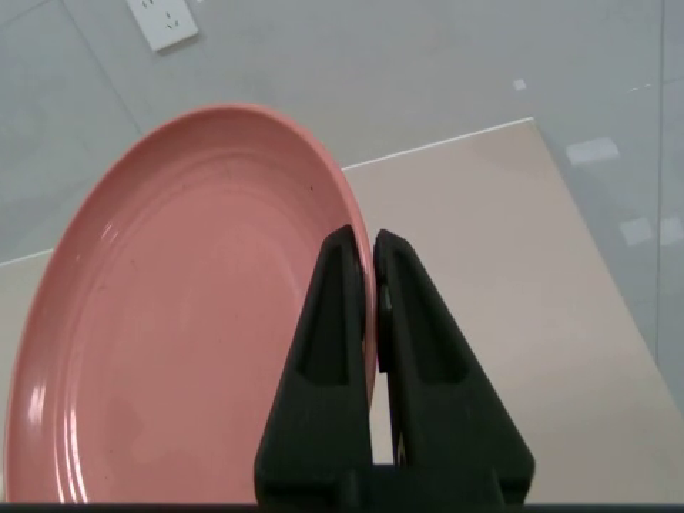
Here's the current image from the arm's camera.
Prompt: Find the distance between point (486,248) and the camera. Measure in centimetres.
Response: Around 47.0 cm

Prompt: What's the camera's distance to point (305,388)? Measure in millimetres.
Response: Around 76 mm

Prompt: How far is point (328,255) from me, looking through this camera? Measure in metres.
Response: Around 0.107 m

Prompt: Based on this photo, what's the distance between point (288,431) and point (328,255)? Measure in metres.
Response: Around 0.046 m

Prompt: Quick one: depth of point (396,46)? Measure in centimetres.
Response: Around 63.4 cm

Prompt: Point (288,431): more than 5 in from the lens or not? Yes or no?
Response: No

